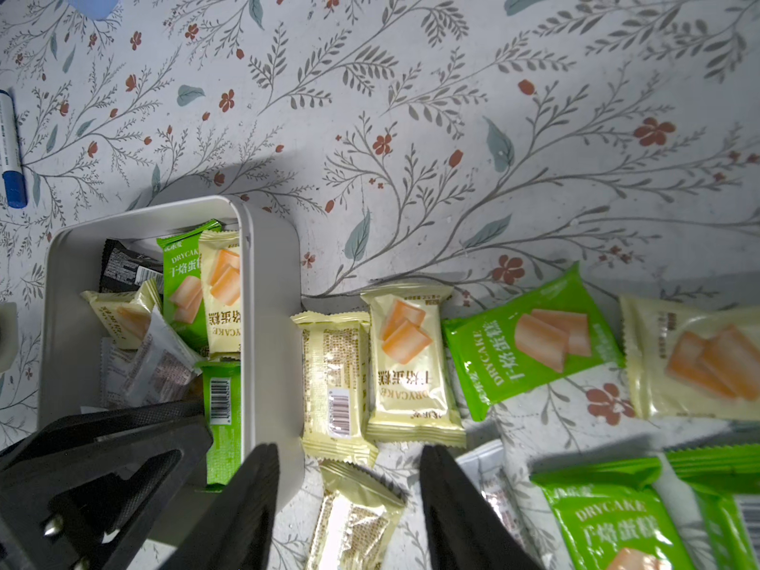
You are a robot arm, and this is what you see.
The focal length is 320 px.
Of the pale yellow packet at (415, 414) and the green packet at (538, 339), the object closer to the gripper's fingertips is the pale yellow packet.
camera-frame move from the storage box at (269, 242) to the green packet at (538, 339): 14.4 cm right, 4.9 cm down and 3.7 cm back
